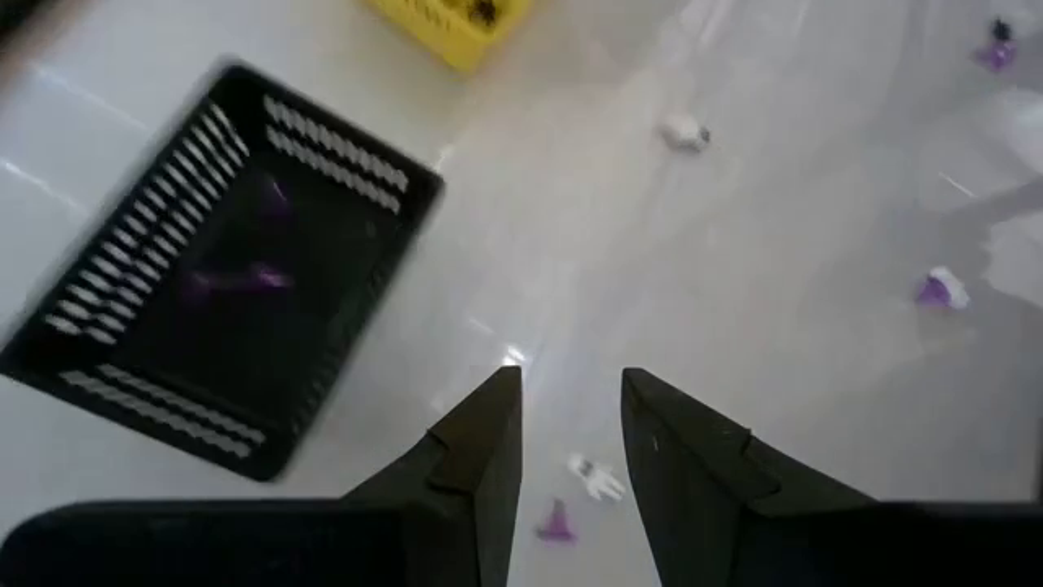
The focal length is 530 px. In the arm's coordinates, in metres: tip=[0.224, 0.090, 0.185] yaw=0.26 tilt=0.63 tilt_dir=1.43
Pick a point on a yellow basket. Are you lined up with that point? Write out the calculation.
Yellow basket: at (462, 51)
Spot straight below the gripper: (450, 409)
Offset right in the picture ≈ -0.005 m (as if seen from straight overhead; perspective puts the point's pixel right of the landing spot)
Offset up in the picture ≈ 0.196 m
Picture right, in the arm's axes = (cos(yaw), sin(yaw)) = (cos(0.26), sin(0.26)) = (0.966, 0.257)
Picture up, in the arm's axes = (-sin(yaw), cos(yaw)) = (-0.257, 0.966)
Move = offset right × picture right + offset up × picture up = -0.005 × (0.966, 0.257) + 0.196 × (-0.257, 0.966) = (-0.055, 0.188) m
New position = tip + move = (0.224, 0.090) + (-0.055, 0.188) = (0.169, 0.278) m
Distance to move = √((-0.055)² + 0.188²) = 0.196 m
Lined up (within 0.02 m)? 0.196 ≥ 0.02, so no
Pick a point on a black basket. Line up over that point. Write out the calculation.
Black basket: at (193, 326)
Spot straight below the gripper: (450, 409)
Offset right in the picture ≈ -0.128 m
Offset up in the picture ≈ 0.039 m
Picture right, in the arm's axes = (cos(yaw), sin(yaw)) = (cos(0.26), sin(0.26)) = (0.966, 0.257)
Picture up, in the arm's axes = (-sin(yaw), cos(yaw)) = (-0.257, 0.966)
Move = offset right × picture right + offset up × picture up = -0.128 × (0.966, 0.257) + 0.039 × (-0.257, 0.966) = (-0.134, 0.005) m
New position = tip + move = (0.224, 0.090) + (-0.134, 0.005) = (0.090, 0.095) m
Distance to move = √((-0.134)² + 0.005²) = 0.134 m
Lined up before the move (within 0.02 m)? 0.134 ≥ 0.02, so no
